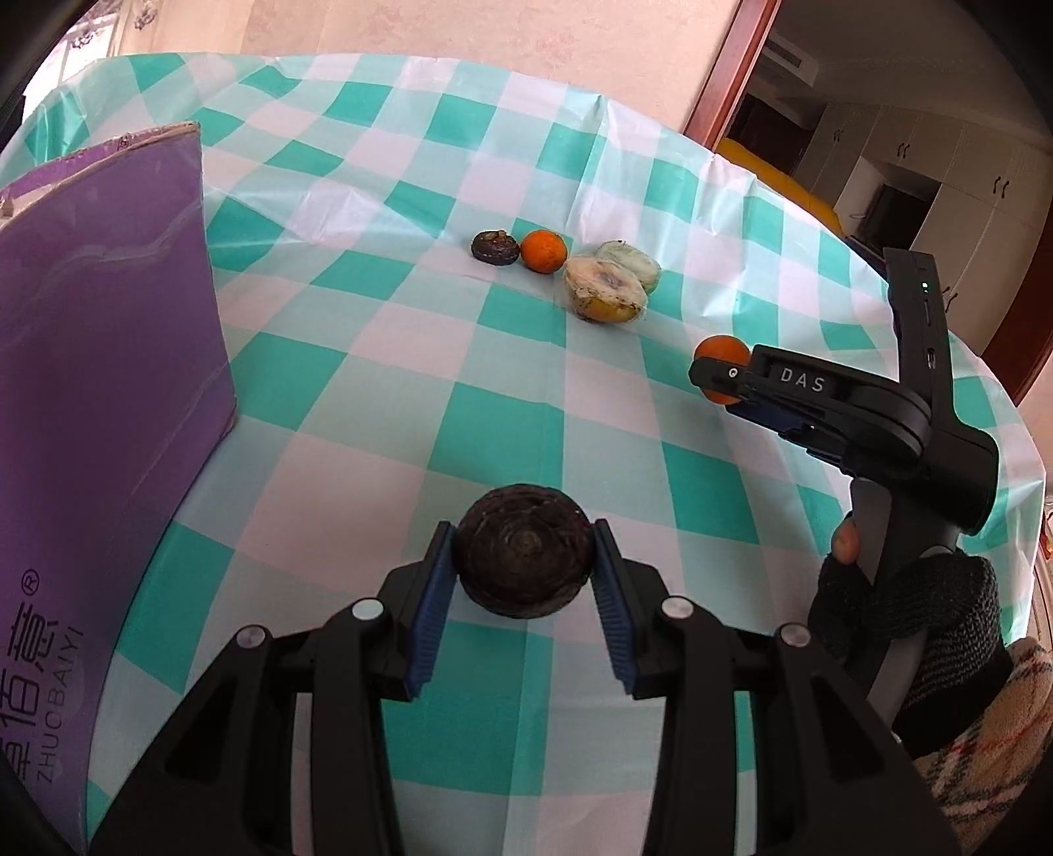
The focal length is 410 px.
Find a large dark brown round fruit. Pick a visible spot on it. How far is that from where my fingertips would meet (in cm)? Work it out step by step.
Where the fingertips would meet: at (524, 539), depth ~ 13.1 cm
Large dark brown round fruit: at (524, 545), depth ~ 10.8 cm
Ahead = object depth - fingertip depth = 10.8 - 13.1 = -2.3 cm
Right of the fingertips ~ 0.0 cm
Down from the fingertips ~ -0.4 cm
Straight-line distance = sqrt(ahead**2 + right**2 + down**2) = sqrt((-2.3)**2 + 0.0**2 + (-0.4)**2) = 2.3 cm
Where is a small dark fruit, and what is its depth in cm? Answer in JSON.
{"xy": [495, 247], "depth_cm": 29.1}
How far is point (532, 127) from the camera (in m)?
0.307
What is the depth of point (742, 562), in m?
0.170
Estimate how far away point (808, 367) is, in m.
0.132
